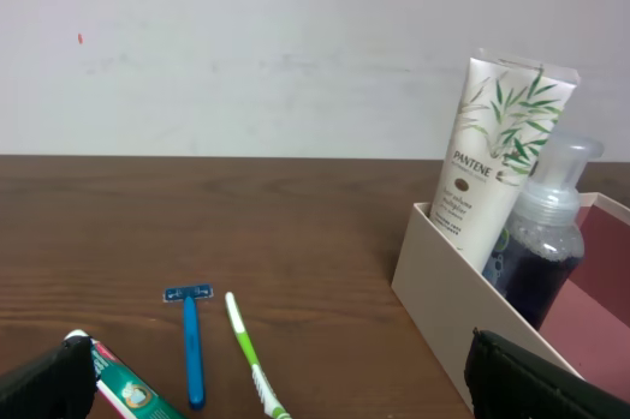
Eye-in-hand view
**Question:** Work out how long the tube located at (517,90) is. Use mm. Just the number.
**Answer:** 125

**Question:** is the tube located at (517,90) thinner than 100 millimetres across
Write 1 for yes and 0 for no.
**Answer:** 1

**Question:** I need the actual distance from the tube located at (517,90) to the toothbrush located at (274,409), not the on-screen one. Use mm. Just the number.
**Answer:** 249

